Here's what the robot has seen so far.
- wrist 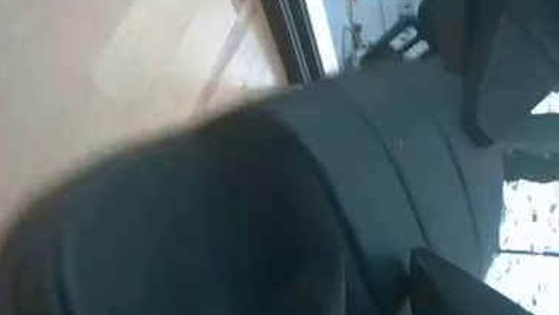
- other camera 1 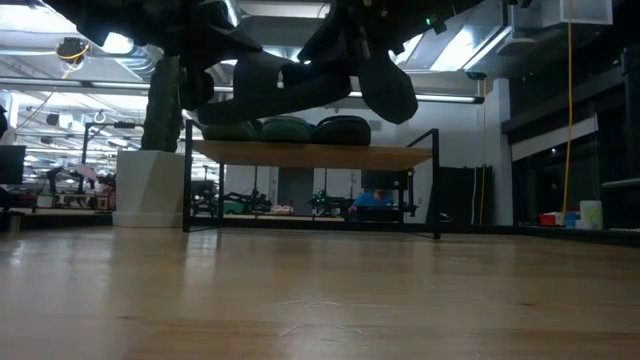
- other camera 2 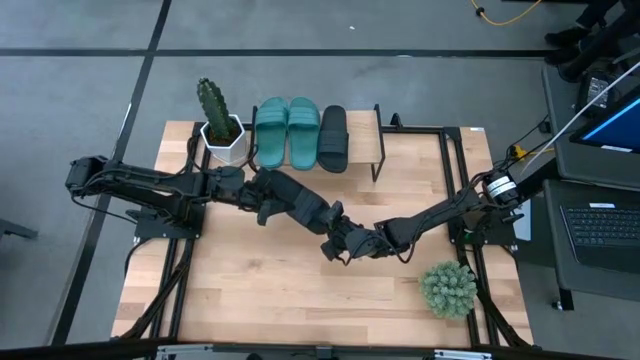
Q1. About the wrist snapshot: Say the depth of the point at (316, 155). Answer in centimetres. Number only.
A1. 10.4

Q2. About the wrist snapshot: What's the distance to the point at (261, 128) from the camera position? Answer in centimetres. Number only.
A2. 10.8

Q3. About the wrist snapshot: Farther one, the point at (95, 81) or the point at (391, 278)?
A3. point at (95, 81)

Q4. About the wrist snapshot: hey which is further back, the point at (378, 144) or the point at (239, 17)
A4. point at (239, 17)

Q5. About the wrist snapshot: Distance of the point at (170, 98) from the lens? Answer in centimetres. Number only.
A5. 36.6

